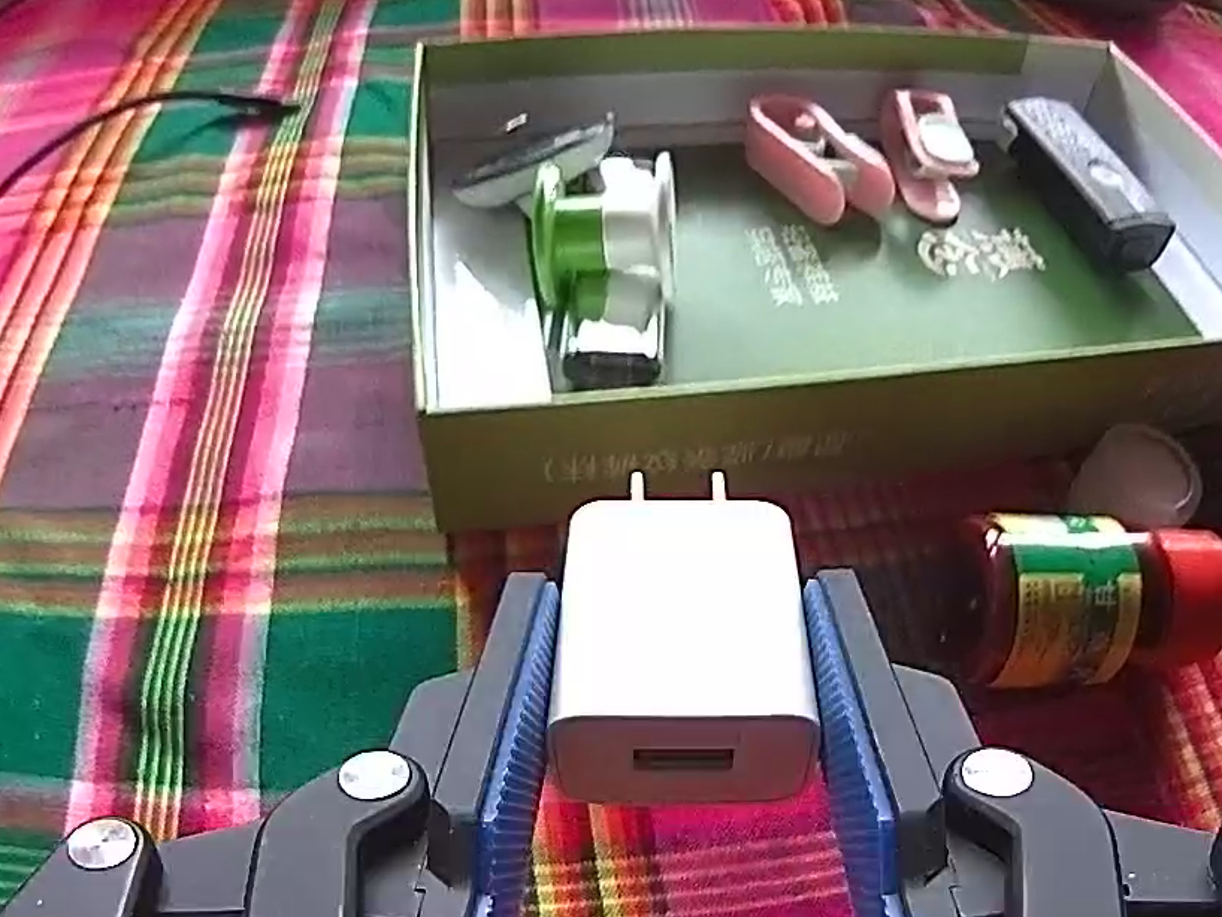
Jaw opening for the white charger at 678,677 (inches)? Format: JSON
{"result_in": 1.2}
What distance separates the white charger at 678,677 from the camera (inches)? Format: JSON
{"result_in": 4.0}
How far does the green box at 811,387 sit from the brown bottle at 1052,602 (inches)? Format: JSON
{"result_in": 2.3}
